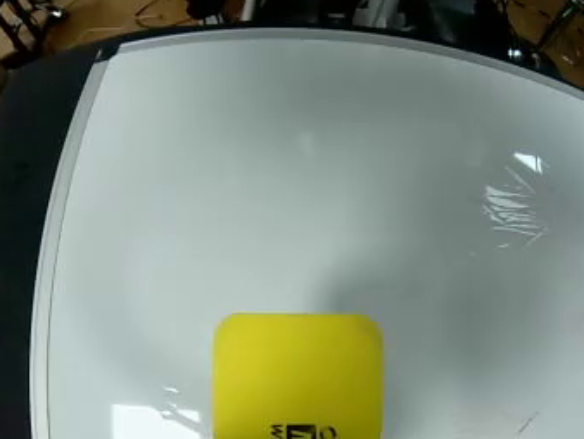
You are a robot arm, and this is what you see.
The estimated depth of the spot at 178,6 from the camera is 144 cm.
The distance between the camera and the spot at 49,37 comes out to 146 cm.
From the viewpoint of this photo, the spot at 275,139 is 25 cm away.
